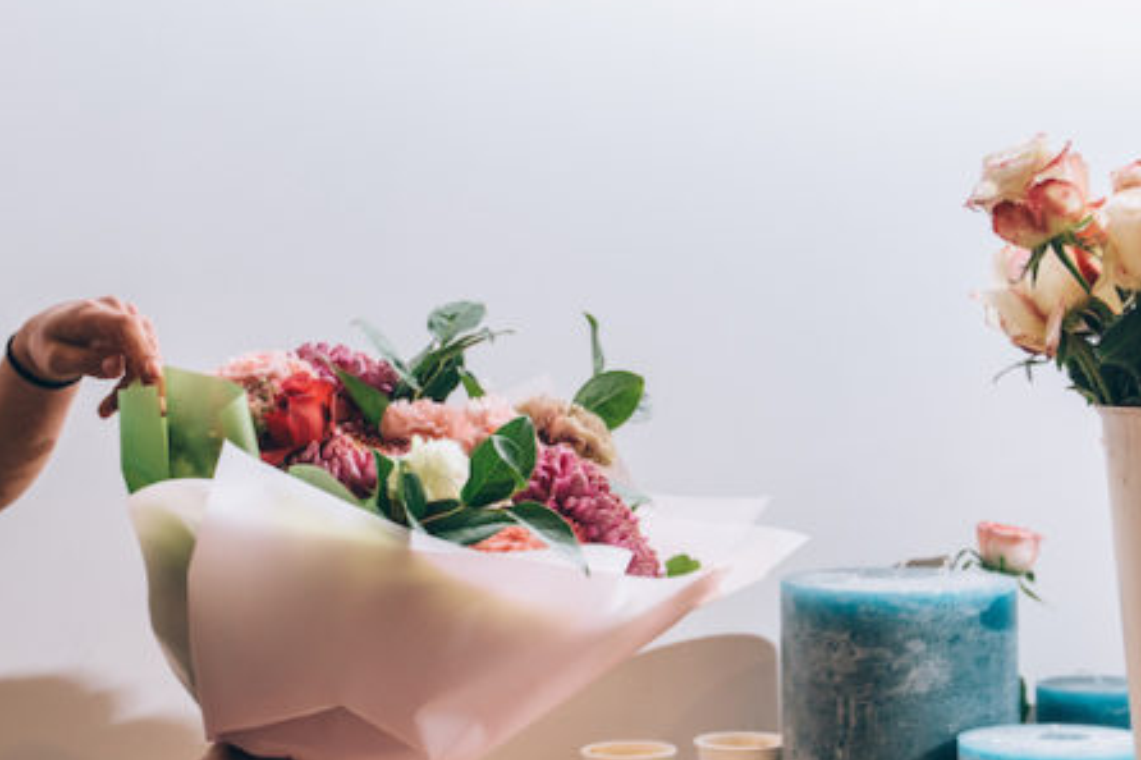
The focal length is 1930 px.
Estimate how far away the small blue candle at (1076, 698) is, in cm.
160.2
